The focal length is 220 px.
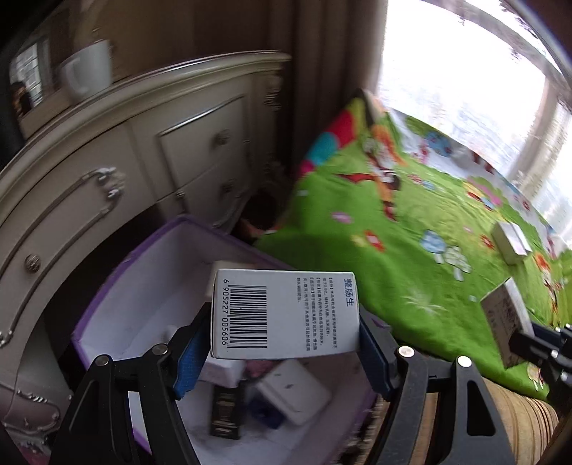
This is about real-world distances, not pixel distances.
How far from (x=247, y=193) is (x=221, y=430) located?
0.509 meters

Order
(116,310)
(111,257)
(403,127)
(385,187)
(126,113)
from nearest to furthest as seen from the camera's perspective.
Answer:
1. (126,113)
2. (116,310)
3. (111,257)
4. (385,187)
5. (403,127)

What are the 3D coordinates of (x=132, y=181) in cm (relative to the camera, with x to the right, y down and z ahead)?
(-21.9, -9.5, 25.7)

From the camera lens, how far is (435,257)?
260mm

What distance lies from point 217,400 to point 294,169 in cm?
56.3

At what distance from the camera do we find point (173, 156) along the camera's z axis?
28.9cm

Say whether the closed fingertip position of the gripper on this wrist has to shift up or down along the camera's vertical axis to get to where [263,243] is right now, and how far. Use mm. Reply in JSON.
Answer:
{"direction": "up", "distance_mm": 39}

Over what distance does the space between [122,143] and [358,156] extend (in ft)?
1.248

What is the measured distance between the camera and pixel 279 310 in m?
0.091

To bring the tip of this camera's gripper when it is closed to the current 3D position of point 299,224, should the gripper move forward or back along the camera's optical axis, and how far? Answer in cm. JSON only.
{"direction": "forward", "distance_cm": 12.2}

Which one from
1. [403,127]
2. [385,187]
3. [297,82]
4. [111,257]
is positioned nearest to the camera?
[111,257]

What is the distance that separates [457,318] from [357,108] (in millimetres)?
371

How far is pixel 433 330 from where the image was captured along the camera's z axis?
0.194 meters

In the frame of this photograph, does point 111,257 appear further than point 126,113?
Yes

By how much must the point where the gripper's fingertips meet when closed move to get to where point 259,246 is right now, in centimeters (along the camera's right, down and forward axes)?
(-2.7, -3.6, 13.1)

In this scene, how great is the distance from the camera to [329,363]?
272 millimetres

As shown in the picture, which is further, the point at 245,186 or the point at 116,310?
the point at 245,186

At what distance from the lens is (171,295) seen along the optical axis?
1.064ft

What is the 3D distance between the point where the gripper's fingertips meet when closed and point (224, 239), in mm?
160

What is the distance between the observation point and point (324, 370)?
26.6 centimetres

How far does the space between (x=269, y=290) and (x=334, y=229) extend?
16.7 cm

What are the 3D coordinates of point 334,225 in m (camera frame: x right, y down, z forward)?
(0.059, -0.025, 0.246)

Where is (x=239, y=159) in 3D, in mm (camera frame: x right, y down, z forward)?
(-94, -190, 448)

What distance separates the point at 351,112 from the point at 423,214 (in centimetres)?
21.5

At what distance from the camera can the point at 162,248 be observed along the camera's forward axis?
278mm

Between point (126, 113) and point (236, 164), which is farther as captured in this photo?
point (236, 164)

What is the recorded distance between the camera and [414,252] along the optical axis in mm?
261
